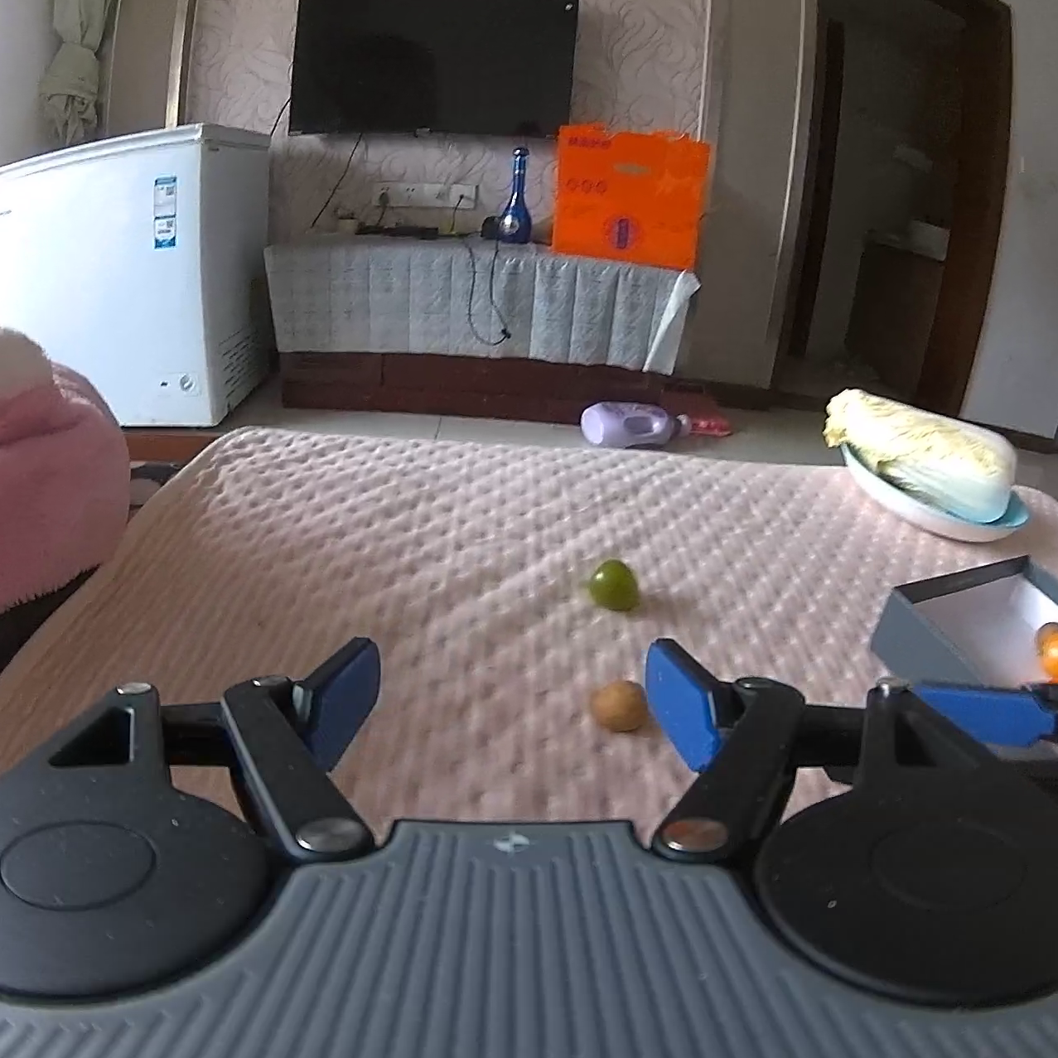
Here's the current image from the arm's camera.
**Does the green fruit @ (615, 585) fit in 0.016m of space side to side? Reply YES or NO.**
NO

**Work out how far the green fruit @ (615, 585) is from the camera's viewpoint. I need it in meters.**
Estimated at 0.332m.

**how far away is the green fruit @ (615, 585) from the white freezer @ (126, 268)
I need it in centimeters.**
I get 164.2cm.

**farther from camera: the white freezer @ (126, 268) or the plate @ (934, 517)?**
Farther: the white freezer

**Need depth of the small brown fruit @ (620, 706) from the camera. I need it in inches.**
Roughly 10.0in from the viewpoint.

